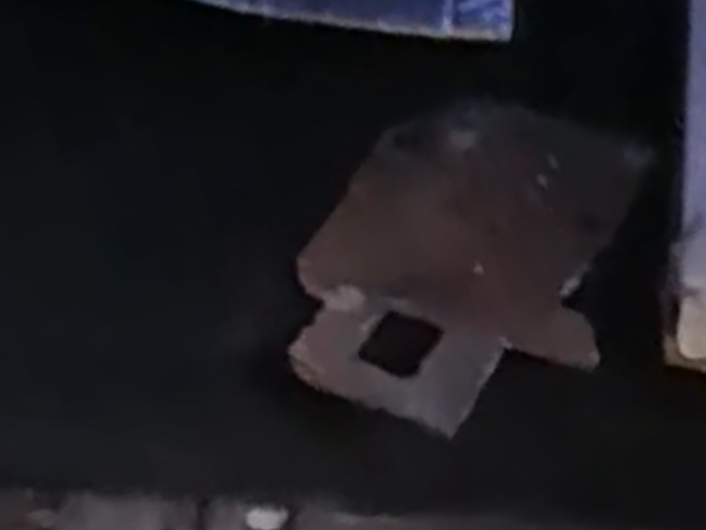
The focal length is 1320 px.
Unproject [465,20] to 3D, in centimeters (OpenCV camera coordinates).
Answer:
(7.3, -15.9, 85.2)

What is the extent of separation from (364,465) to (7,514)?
0.208 m

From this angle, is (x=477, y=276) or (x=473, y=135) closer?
(x=477, y=276)

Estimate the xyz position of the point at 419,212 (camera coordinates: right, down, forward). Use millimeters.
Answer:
(37, -30, 746)

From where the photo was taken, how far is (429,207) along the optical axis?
74.7cm

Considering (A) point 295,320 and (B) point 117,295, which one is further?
(B) point 117,295

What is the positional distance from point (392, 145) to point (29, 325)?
249mm

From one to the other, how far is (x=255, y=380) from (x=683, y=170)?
26.1 centimetres

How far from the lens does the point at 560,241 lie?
2.339 ft

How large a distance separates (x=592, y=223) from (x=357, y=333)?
141 millimetres

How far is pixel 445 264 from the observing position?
0.721 meters

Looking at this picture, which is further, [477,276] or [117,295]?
[117,295]

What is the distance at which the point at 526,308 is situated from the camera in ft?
2.284

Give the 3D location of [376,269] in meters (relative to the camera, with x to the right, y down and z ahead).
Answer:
(0.013, 0.002, 0.722)

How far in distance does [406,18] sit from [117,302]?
0.260 metres

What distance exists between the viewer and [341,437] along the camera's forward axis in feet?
2.432

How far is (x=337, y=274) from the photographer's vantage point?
2.367ft

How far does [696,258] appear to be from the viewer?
2.199 feet

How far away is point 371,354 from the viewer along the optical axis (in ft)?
2.278

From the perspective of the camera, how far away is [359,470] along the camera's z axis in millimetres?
746

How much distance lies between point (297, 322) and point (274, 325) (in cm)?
1.3
